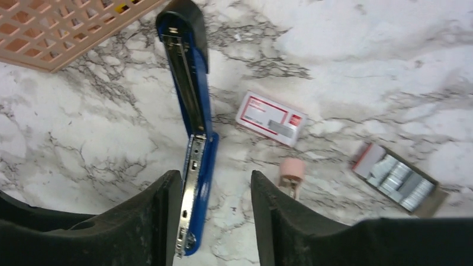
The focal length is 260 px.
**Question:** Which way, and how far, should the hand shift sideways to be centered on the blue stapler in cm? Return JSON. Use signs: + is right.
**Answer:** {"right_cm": -2.2}

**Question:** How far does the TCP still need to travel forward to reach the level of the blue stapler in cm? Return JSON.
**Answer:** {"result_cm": 7.7}

